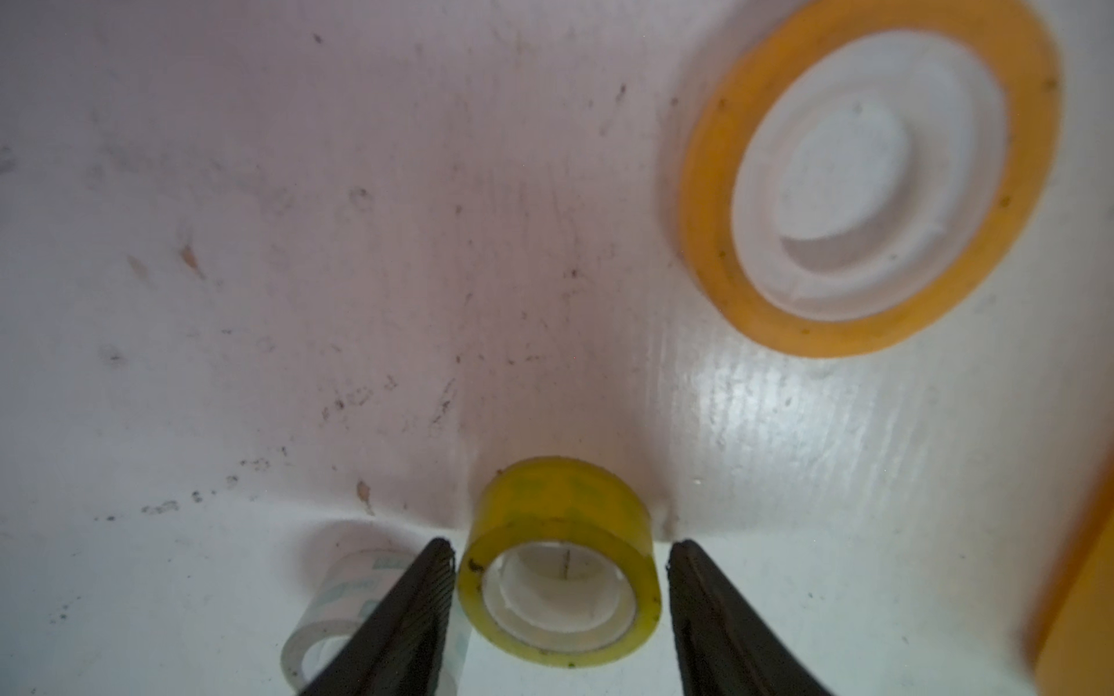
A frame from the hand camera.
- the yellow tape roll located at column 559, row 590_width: 43mm
